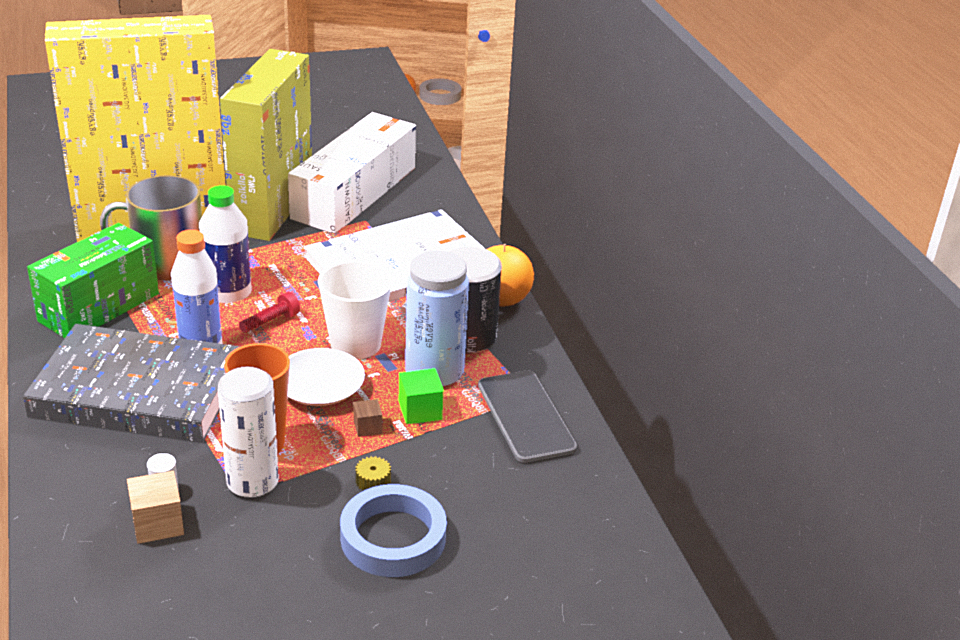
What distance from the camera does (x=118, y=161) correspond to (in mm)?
1625

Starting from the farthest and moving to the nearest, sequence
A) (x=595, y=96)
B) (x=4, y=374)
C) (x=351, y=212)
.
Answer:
1. (x=4, y=374)
2. (x=595, y=96)
3. (x=351, y=212)

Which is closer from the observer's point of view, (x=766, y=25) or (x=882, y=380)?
(x=882, y=380)

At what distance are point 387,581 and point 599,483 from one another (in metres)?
0.26

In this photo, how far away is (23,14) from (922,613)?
3919mm

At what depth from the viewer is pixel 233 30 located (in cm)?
286.1

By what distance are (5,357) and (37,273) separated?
1460mm

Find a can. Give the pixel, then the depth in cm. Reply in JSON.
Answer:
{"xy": [248, 431], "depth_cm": 124.6}

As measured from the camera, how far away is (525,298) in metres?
1.62

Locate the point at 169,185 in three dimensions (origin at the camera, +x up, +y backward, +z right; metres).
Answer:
(0.173, -1.634, -0.399)

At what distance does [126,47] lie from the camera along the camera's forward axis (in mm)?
1541

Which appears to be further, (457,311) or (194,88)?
(194,88)

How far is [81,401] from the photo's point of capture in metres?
1.37

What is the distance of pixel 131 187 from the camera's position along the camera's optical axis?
1599 millimetres

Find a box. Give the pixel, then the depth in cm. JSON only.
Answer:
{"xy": [266, 137], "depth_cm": 162.1}

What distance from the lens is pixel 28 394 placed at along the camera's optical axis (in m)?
1.37

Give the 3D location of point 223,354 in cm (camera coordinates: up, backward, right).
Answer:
(-3.9, -144.7, -29.2)

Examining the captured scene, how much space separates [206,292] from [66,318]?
0.18 metres

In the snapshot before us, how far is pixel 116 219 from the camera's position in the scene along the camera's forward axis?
1671mm
